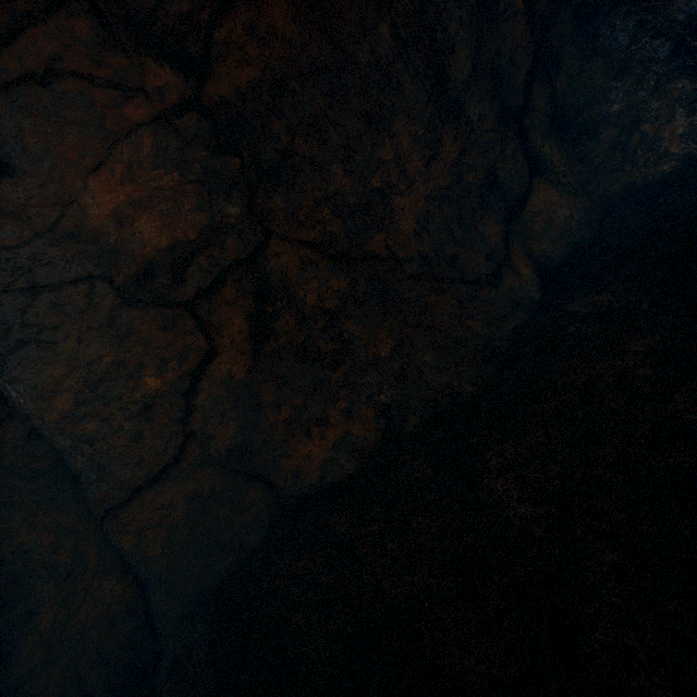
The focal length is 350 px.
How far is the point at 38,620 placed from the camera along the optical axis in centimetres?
297

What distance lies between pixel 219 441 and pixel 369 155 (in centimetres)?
374

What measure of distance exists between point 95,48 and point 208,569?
4.48 m

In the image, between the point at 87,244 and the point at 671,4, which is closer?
the point at 87,244

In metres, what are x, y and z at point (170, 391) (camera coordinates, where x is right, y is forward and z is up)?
(-1.73, 3.39, -0.42)

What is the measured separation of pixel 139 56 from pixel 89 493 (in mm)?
4045

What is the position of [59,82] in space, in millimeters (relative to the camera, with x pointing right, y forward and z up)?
(-2392, 2883, 2203)

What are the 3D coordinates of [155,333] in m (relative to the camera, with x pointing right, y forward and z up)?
(-1.83, 3.30, 0.14)

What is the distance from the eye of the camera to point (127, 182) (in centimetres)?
338

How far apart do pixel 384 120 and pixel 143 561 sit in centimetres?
528

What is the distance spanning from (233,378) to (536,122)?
5419 mm

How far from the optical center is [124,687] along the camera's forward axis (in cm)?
268

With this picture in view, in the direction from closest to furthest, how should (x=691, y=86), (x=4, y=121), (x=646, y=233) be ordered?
(x=4, y=121) → (x=646, y=233) → (x=691, y=86)

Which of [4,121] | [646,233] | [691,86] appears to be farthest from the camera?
[691,86]

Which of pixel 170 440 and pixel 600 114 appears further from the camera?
pixel 600 114

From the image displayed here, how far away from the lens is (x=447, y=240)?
4.71m

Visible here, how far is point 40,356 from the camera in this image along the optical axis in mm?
3209

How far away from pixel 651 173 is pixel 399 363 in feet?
17.2

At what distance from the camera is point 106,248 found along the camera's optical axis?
11.2 ft

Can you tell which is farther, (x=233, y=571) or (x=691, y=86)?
(x=691, y=86)

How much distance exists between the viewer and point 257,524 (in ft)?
10.4

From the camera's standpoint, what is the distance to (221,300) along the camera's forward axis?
3.67m

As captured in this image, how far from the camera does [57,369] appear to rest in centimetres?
324
